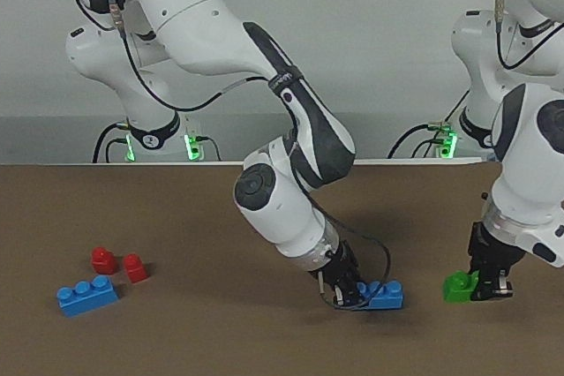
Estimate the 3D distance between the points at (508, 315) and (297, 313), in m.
0.397
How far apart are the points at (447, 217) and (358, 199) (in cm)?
19.5
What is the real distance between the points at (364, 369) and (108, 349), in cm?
45.7
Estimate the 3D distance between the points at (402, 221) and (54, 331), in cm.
70.5
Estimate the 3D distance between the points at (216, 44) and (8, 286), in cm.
63.2
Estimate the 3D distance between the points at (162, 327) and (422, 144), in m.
0.842
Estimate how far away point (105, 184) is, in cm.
119.1
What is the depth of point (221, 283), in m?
1.048
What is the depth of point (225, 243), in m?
1.107
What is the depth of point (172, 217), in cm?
114.1
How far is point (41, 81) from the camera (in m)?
1.758
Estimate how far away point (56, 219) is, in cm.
113.2
